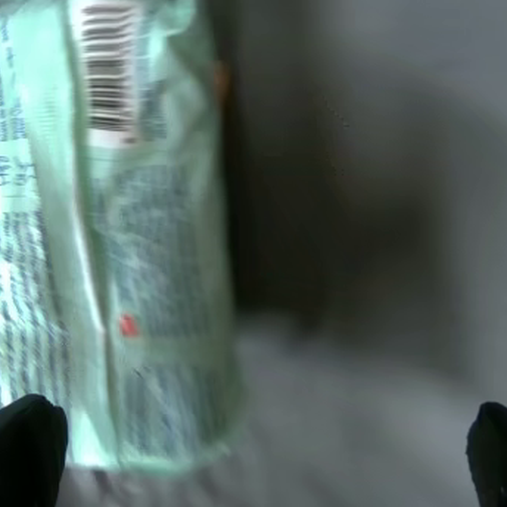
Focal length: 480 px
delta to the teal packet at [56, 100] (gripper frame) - 4.1cm to the left, 5.8cm up and 3.1cm forward
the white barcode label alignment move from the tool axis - 3.1cm to the left and 7.3cm up
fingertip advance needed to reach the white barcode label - 3.5cm
